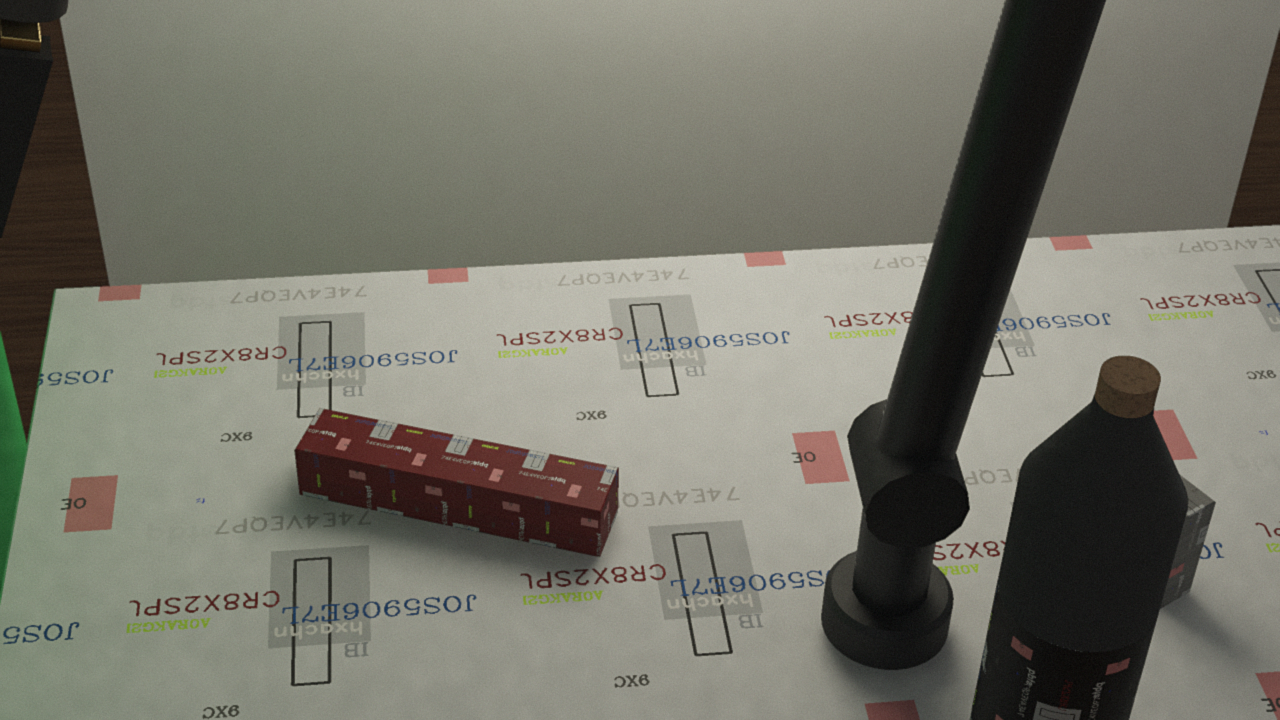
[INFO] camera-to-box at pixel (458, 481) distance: 130 centimetres.
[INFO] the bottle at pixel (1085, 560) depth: 100 centimetres.
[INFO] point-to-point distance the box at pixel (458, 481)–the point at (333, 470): 9 centimetres.
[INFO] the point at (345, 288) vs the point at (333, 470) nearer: The point at (333, 470).
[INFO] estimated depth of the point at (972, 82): 182 centimetres.
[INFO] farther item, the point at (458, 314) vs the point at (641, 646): The point at (458, 314).
